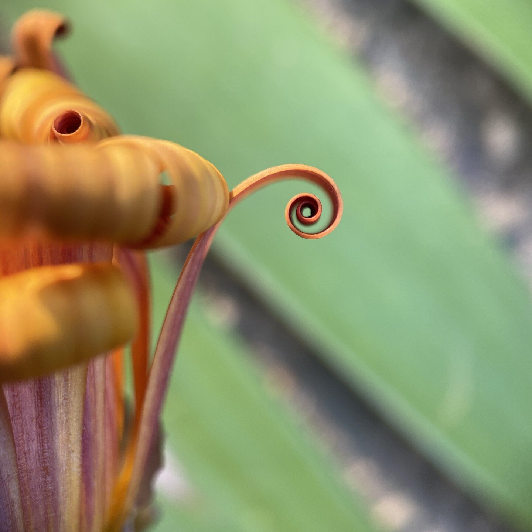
If I drew a straight line from the spiral shaped plant part at (180, 313) to the curled leaf tip at (300, 201), how long would it be?
2.1 centimetres
What would you say the width of the pale yellow petal-like coil at (184, 189) is?
1.1 centimetres
Which object has the greater depth, the spiral shaped plant part at (180, 313) or the pale yellow petal-like coil at (184, 189)?
the spiral shaped plant part
